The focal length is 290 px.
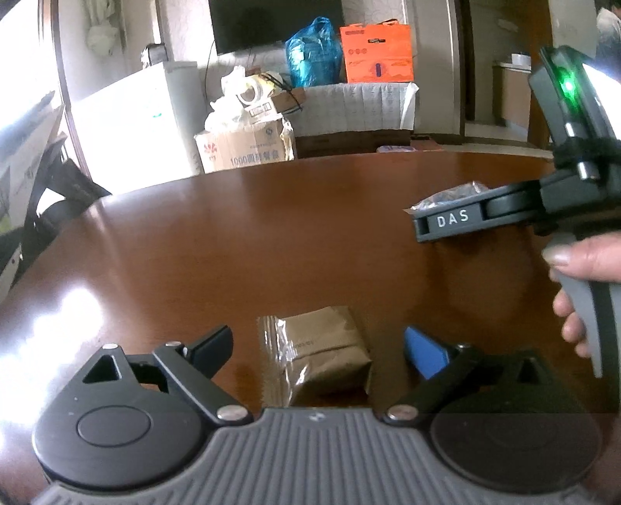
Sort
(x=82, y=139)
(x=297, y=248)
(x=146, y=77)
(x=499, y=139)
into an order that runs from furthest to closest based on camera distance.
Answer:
(x=499, y=139), (x=82, y=139), (x=146, y=77), (x=297, y=248)

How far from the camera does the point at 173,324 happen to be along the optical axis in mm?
204

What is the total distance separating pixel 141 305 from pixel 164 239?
11.5cm

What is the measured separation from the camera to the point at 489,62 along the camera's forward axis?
2.472m

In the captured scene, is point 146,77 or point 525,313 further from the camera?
point 146,77

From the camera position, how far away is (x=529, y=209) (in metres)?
0.135

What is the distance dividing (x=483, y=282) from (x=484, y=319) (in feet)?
0.131

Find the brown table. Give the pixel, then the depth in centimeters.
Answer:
[271,241], 28.2 centimeters

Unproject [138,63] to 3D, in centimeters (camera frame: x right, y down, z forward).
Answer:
(-150.3, -166.1, 167.8)

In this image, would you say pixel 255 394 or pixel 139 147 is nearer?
pixel 255 394

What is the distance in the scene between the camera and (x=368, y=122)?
5.471ft

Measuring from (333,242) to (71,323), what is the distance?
11.24 inches

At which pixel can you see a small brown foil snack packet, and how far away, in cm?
(320, 356), 12.8 cm

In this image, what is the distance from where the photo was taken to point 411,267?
226mm

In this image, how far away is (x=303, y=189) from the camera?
0.371 meters

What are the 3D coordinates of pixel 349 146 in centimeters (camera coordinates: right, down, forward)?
(23.2, -72.9, 178.4)

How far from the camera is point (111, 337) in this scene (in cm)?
19.5

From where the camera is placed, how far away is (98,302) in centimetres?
23.4

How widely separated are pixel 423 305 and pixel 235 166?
1517mm
